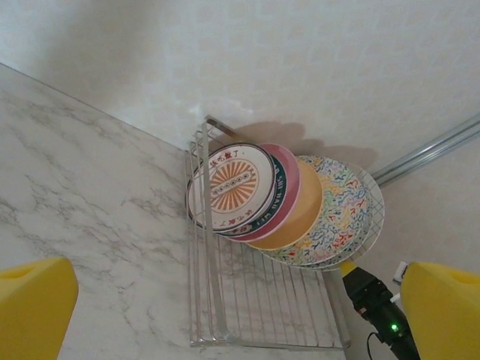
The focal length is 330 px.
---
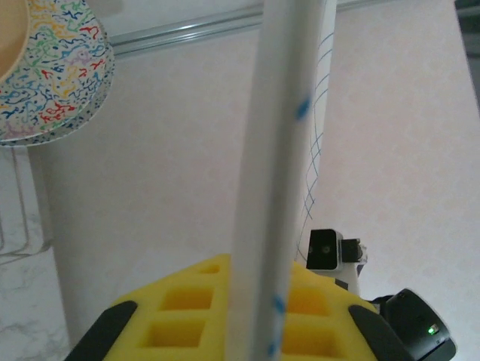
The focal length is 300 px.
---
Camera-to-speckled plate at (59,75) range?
That's 380 millimetres.
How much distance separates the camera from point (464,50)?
Around 647 millimetres.
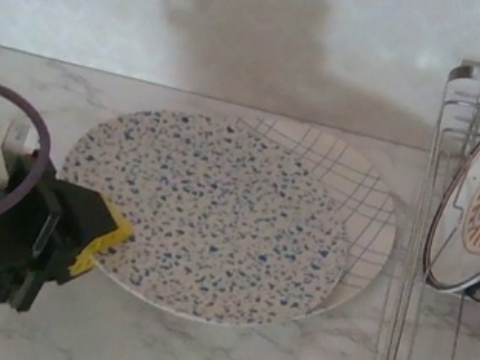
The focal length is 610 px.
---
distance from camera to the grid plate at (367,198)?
Approximately 575 millimetres.
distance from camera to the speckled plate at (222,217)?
That's 527 millimetres.
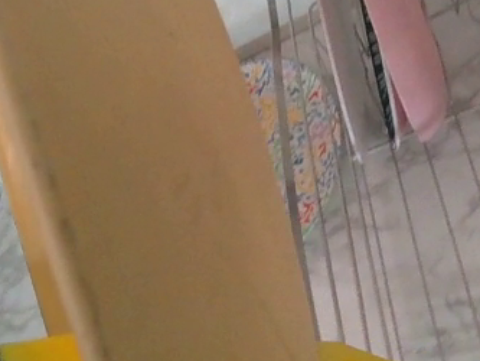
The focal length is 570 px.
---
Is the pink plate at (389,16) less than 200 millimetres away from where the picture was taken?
No.
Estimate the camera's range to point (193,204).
Around 68 millimetres.
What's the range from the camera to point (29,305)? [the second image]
It's about 491 millimetres away.
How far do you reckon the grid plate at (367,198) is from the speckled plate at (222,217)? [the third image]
143 millimetres or so.
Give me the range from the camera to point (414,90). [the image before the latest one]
Roughly 607 millimetres.
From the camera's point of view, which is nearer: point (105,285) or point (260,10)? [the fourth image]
Point (105,285) is the nearer one.
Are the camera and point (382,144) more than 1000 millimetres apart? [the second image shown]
No.
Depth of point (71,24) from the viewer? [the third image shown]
About 707 millimetres.
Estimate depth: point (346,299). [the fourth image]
I'd say 497 millimetres.
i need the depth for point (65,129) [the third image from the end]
Estimated at 385 millimetres.
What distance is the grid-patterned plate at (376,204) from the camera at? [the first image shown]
Maybe 640 millimetres.
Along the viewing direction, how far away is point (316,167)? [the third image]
607 millimetres, roughly.
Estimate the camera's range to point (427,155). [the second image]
The depth is 638 millimetres.
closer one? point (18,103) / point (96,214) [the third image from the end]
Pretty sure it's point (18,103).
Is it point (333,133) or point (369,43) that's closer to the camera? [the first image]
The closer one is point (369,43).
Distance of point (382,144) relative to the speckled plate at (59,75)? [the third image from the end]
609 millimetres or so.
